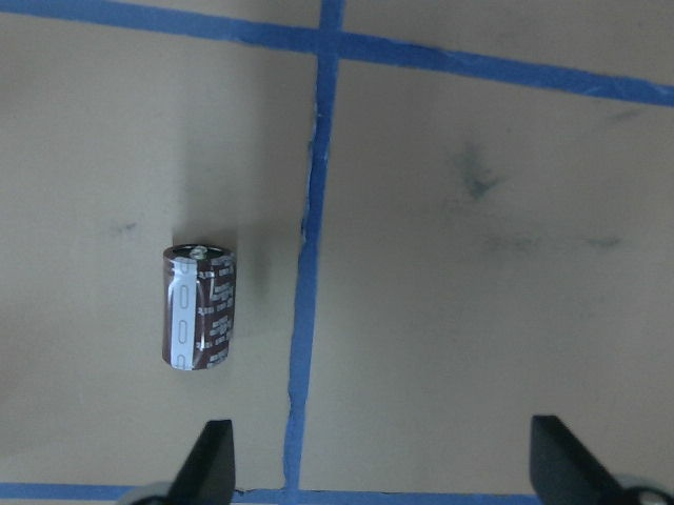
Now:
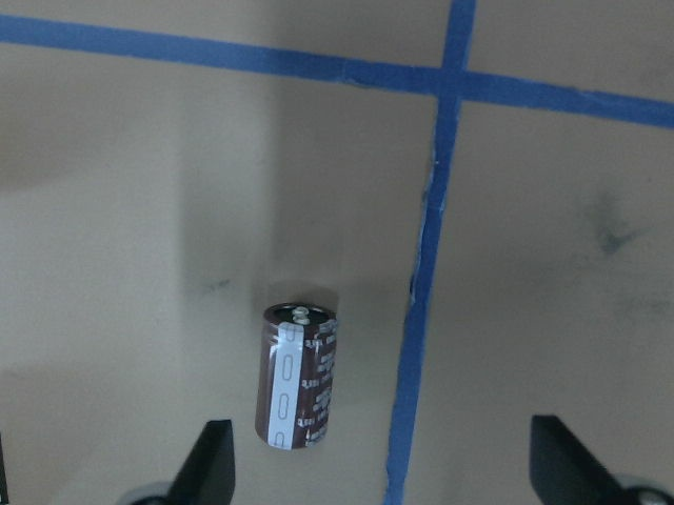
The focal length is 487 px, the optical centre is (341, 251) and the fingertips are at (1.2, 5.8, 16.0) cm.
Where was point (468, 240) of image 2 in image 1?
[351, 186]
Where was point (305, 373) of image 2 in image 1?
[200, 301]
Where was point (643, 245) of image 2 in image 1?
[507, 190]
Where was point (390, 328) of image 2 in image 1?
[286, 266]
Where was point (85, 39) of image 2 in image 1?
out of view
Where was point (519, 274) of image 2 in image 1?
[398, 216]
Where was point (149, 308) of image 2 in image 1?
[61, 250]
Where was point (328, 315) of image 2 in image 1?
[224, 252]
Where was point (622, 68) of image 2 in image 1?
[480, 31]
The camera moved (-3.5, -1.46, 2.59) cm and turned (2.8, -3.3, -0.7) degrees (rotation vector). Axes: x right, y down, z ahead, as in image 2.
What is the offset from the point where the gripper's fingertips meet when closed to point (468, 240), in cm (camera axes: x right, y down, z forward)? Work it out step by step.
Match in image 1: (351, 186)
Lens distortion: small
With the camera's turn undone = (351, 186) rotated by (-2.8, 3.3, 0.7) degrees = (380, 210)
Disparity in x = 380 − 468 = -88 px
Pixels from centre = 380 − 341 = 39 px
Depth = (focal length × move right − pixels from centre × move ahead) ÷ disparity = (487 × (-3.5) − 39 × 2.59) ÷ (-88) = (-1704.5 − 101.01) ÷ (-88) = -1805.51 ÷ (-88) = 20.5 cm
Right of the camera = (x − centre x) × depth ÷ focal length = (468 − 341) × 20.5 ÷ 487 = 5.3 cm
Down from the camera = (y − centre y) × depth ÷ focal length = (240 − 251) × 20.5 ÷ 487 = -0.5 cm
Offset = (right, down, depth) − fingertips = (5.3, -0.5, 20.5) − (1.2, 5.8, 16.0) = (4.1, -6.3, 4.5) cm
If I closed now, would that point be between the fingertips? no
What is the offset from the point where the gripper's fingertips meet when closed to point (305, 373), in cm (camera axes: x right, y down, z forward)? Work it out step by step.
Match in image 1: (200, 301)
Lens distortion: small
With the camera's turn undone = (200, 301) rotated by (-2.8, 3.3, 0.7) degrees = (228, 323)
Disparity in x = 228 − 305 = -77 px
Pixels from centre = 228 − 341 = -113 px
Depth = (focal length × move right − pixels from centre × move ahead) ÷ disparity = (487 × (-3.5) − (-113) × 2.59) ÷ (-77) = (-1704.5 − (-292.67)) ÷ (-77) = -1411.83 ÷ (-77) = 18.3 cm
Right of the camera = (x − centre x) × depth ÷ focal length = (305 − 341) × 18.3 ÷ 487 = -1.4 cm
Down from the camera = (y − centre y) × depth ÷ focal length = (373 − 251) × 18.3 ÷ 487 = 4.6 cm
Offset = (right, down, depth) − fingertips = (-1.4, 4.6, 18.3) − (1.2, 5.8, 16.0) = (-2.6, -1.2, 2.3) cm
If I closed now, would that point be between the fingertips? no
